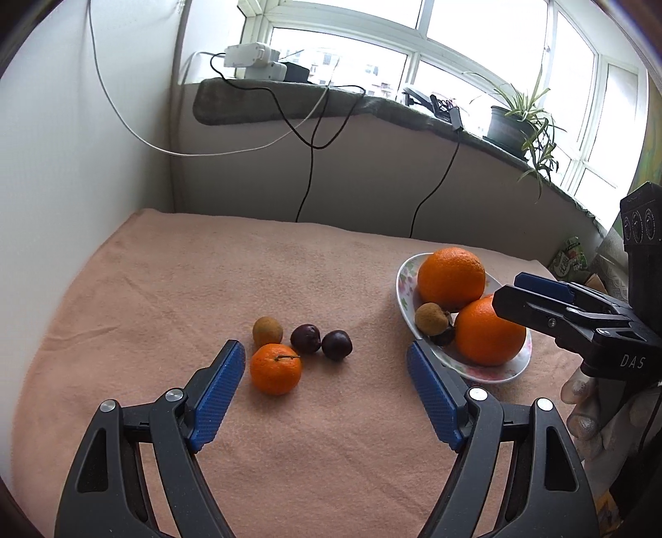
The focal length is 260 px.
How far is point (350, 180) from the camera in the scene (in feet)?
1.457

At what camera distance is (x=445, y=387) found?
7.6 cm

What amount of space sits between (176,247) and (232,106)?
0.263 metres

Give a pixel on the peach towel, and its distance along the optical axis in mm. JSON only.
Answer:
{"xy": [207, 290], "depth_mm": 227}

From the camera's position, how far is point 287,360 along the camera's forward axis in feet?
0.540

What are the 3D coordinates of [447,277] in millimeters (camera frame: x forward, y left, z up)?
(215, -112, -3)

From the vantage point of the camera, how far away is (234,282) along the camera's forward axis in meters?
0.242

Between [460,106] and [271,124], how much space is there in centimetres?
115.1

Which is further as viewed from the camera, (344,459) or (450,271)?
(450,271)

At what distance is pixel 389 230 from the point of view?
0.521m

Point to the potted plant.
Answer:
(521, 120)

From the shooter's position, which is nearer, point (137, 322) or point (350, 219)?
point (137, 322)

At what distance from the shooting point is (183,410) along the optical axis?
0.214 ft

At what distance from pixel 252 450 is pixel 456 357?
18.5cm

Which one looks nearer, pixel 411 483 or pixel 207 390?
pixel 207 390

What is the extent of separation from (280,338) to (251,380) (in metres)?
0.041

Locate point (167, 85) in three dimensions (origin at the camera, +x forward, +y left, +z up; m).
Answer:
(0.279, 0.271, 0.325)

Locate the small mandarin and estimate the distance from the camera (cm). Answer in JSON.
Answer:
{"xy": [276, 368], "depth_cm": 15.8}

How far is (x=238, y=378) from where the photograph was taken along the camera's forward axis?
0.103 metres

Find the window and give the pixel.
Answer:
(455, 50)

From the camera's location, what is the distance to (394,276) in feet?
0.965
